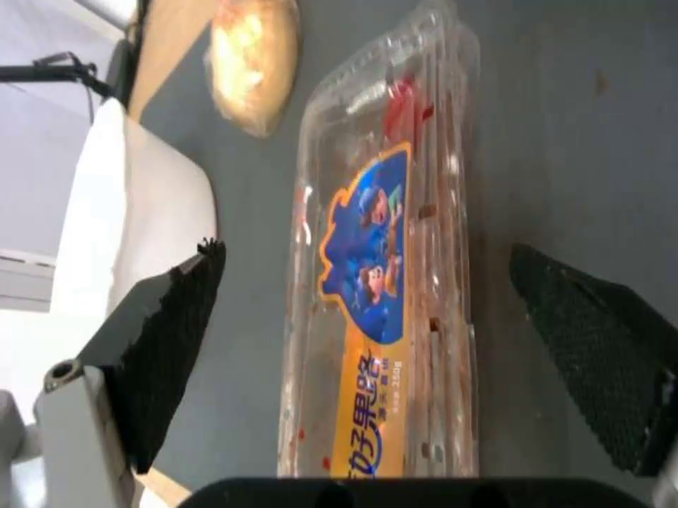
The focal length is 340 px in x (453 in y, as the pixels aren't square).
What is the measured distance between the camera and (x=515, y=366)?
0.14 meters

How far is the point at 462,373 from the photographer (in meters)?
0.12

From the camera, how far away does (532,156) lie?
141mm

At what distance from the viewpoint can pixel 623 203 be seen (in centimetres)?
12.0

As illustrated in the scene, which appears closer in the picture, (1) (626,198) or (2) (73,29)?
(1) (626,198)

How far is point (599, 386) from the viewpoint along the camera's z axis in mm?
81

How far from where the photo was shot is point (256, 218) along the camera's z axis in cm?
26.9

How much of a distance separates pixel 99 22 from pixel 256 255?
32.04 inches

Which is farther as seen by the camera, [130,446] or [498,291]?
[498,291]

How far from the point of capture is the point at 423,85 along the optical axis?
0.496ft

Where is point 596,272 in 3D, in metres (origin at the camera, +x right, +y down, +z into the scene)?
(0.091, 0.005, 0.122)

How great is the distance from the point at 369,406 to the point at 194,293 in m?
0.08

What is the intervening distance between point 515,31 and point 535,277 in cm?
9.6

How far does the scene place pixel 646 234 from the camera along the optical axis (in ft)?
0.38

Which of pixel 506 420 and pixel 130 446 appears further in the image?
pixel 506 420

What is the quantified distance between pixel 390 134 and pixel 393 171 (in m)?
0.02

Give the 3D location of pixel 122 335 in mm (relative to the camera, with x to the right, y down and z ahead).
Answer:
(-48, 13, 75)

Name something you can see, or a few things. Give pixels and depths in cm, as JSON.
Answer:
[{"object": "tray", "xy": [381, 281], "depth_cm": 14.5}]
